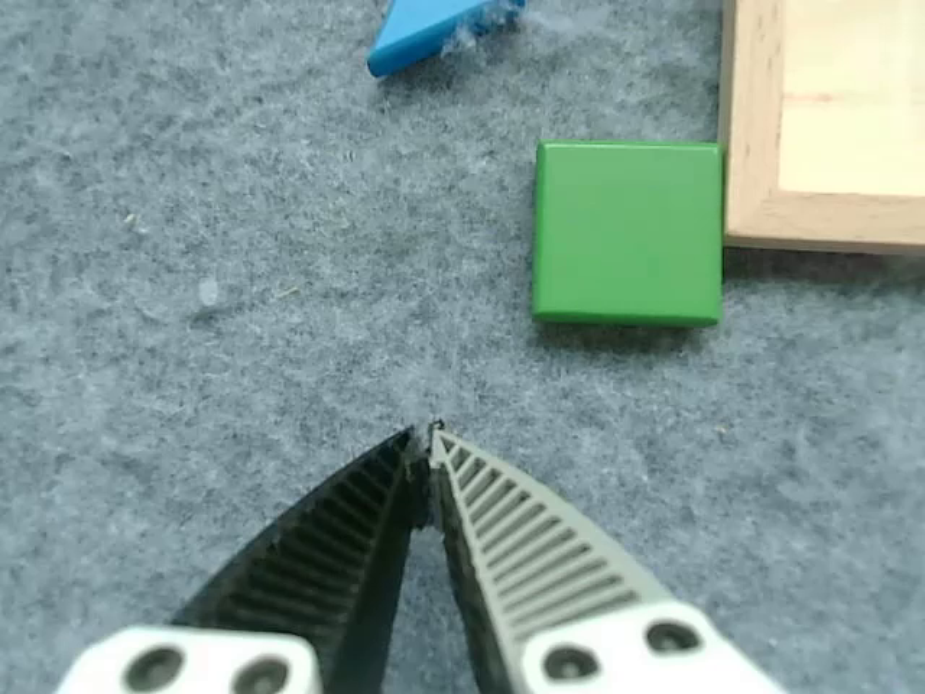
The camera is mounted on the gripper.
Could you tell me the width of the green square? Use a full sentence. Measured across, the green square comes to 35 mm.
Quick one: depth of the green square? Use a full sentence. The camera sees the green square at a depth of 124 mm.
